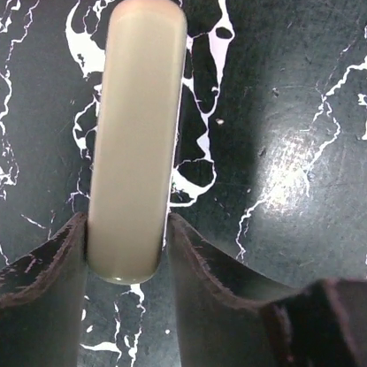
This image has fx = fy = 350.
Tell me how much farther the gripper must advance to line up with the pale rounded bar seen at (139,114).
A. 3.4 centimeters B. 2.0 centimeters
B. 2.0 centimeters
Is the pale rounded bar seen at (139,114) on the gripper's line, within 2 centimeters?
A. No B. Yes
A. No
